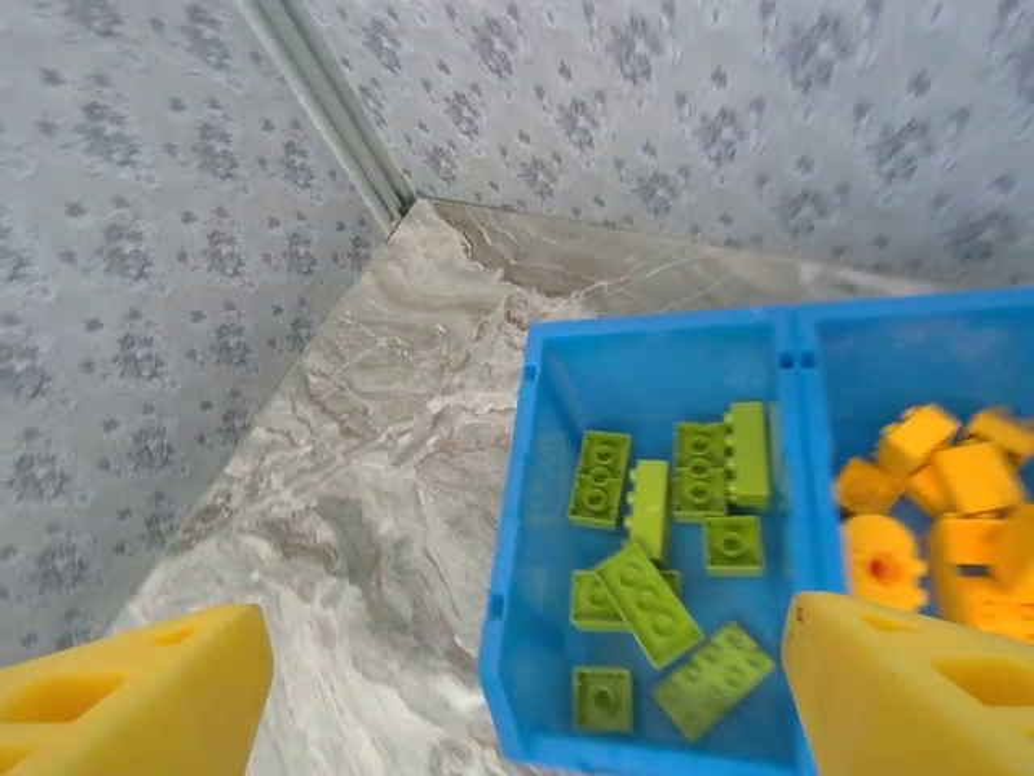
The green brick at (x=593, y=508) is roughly 3.2 cm across.
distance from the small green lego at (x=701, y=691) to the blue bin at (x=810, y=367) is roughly 18.9 cm
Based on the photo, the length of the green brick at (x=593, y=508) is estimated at 6.8 cm.
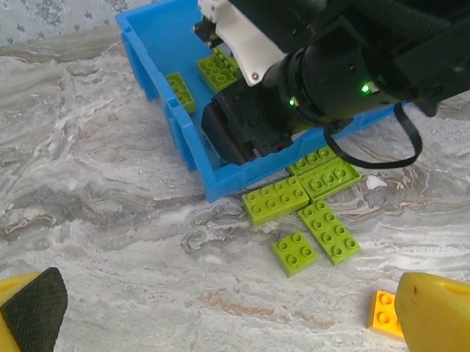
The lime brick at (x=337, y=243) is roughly 3.2 cm across.
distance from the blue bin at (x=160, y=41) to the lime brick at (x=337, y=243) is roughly 32.8 cm
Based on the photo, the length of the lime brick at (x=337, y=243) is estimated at 6.3 cm.
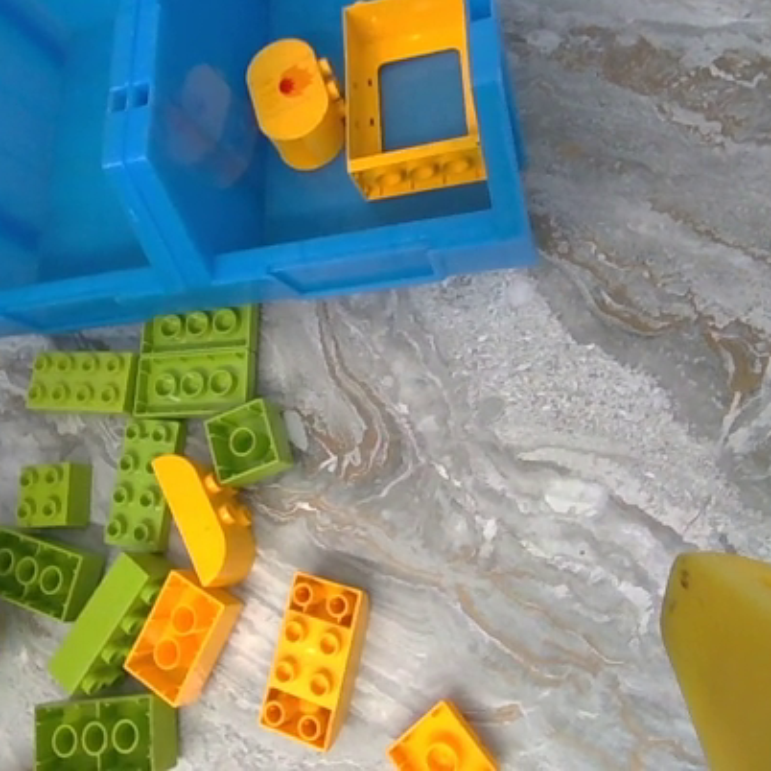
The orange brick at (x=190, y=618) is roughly 3.6 cm across.
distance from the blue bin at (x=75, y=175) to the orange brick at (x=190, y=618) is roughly 27.4 cm
